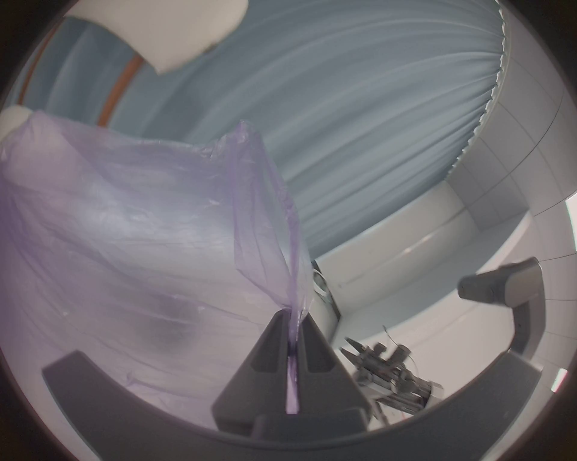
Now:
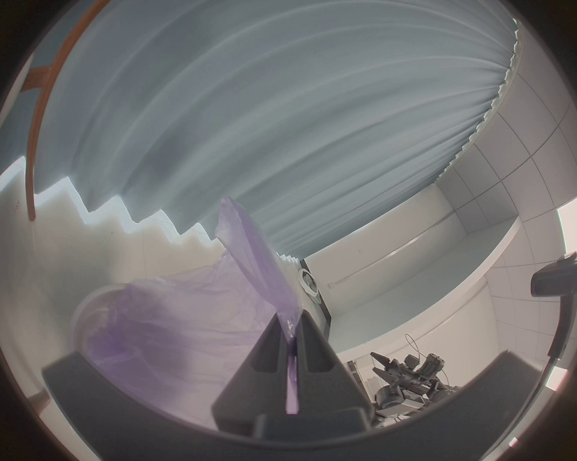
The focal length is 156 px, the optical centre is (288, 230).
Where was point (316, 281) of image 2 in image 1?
[327, 281]
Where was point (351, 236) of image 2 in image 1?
[362, 235]
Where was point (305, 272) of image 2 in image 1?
[315, 272]
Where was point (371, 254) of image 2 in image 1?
[383, 253]
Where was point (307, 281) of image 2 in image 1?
[317, 281]
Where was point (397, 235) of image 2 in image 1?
[409, 233]
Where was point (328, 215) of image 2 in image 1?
[332, 217]
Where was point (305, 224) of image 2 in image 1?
[311, 226]
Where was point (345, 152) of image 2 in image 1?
[334, 163]
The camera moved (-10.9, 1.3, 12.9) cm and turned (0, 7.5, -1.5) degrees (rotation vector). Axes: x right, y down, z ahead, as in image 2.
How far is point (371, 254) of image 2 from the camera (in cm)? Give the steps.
Same point in image 1: (383, 253)
Lens distortion: too large to triangulate
Depth by eye ≈ 211.2 cm
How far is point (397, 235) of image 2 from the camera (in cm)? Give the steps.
Same point in image 1: (409, 233)
Lens distortion: too large to triangulate
Depth by eye ≈ 202.9 cm
